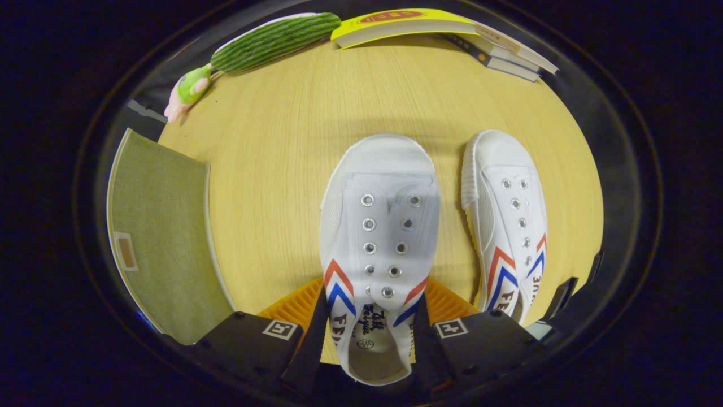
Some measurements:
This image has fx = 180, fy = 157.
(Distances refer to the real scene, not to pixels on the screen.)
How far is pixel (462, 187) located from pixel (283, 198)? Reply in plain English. Straight-line distance, pixel (462, 187) to pixel (283, 198): 15.8 cm.
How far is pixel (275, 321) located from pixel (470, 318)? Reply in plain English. Straight-line distance, pixel (275, 321) to pixel (470, 318): 9.7 cm.
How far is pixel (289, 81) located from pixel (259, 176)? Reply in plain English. Straight-line distance, pixel (289, 81) to pixel (259, 176): 18.8 cm.
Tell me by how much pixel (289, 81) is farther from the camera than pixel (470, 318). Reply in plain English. Measured from the camera, pixel (289, 81) sits behind pixel (470, 318) by 13.2 cm.
